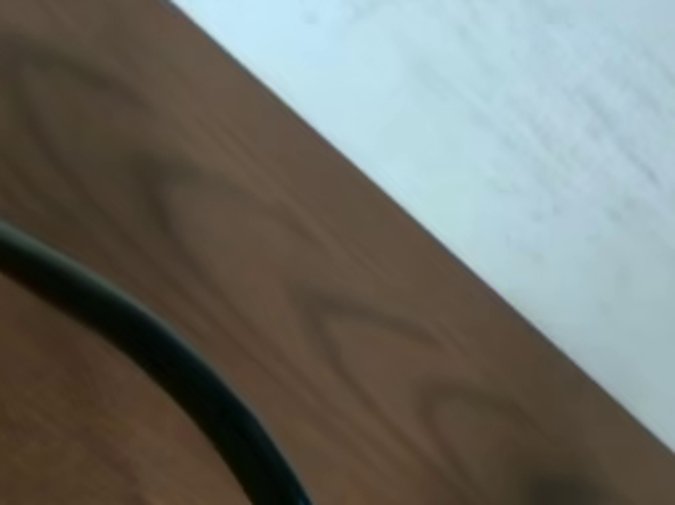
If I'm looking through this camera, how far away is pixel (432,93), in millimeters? 475 millimeters
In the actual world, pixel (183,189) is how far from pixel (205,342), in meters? 0.081 meters
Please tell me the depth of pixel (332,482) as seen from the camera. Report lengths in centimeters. 43.7 centimeters
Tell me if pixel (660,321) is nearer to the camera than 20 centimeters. no
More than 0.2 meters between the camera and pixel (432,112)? yes
